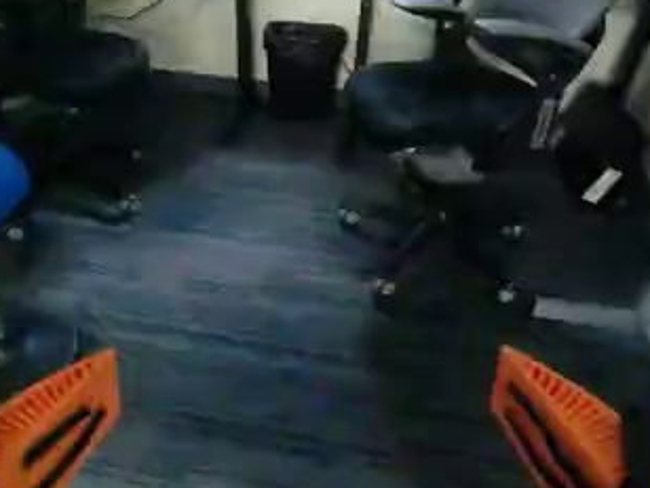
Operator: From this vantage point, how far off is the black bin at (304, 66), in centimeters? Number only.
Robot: 232.3
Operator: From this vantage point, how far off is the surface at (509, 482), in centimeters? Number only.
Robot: 109.0
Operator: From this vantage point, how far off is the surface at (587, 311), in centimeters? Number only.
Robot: 142.3
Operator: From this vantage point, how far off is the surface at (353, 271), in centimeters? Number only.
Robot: 161.0
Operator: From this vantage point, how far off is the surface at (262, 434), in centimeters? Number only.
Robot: 113.1
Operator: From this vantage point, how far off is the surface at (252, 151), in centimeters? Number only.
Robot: 220.2
